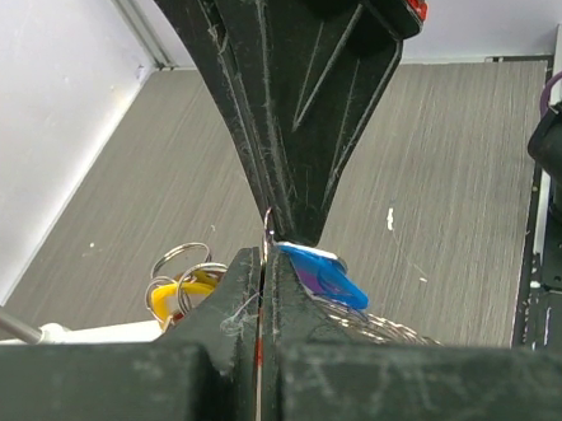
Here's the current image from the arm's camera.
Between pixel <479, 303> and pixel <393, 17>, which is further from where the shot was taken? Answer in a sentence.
Between pixel <479, 303> and pixel <393, 17>, the one that lies farther from the camera is pixel <479, 303>.
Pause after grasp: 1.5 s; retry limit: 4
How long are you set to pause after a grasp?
1.5 seconds
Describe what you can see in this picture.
My dark gripper fingers are at the bottom next to a bunch of metal rings with blue and yellow pieces, while another black gripper reaches down from the top over a grey wood-grain surface.
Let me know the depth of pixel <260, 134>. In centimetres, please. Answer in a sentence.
From where the picture was taken, pixel <260, 134> is about 14.8 centimeters away.
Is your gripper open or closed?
My gripper is closed.
